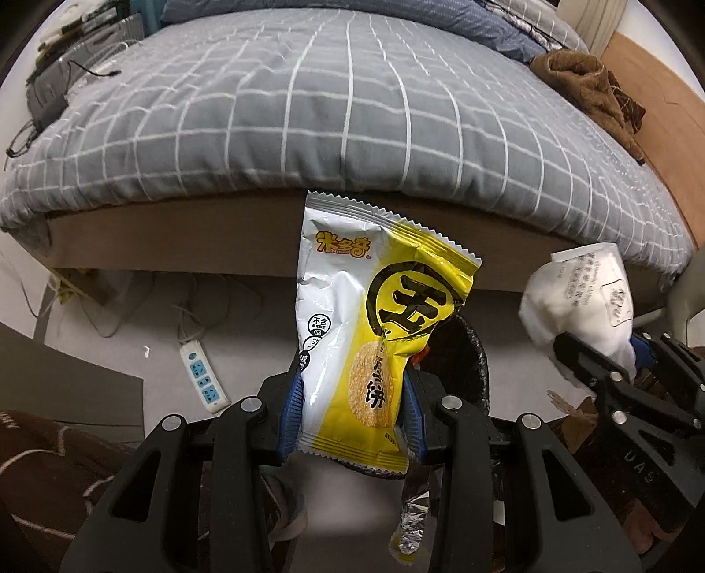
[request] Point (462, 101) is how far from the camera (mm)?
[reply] 202 mm
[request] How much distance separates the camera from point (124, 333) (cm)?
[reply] 55.0 cm
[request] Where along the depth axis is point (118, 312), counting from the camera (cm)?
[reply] 57.0 cm
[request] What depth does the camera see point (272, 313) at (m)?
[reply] 0.635 m
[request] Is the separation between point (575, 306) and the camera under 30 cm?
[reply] yes
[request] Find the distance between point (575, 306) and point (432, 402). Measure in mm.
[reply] 104 mm
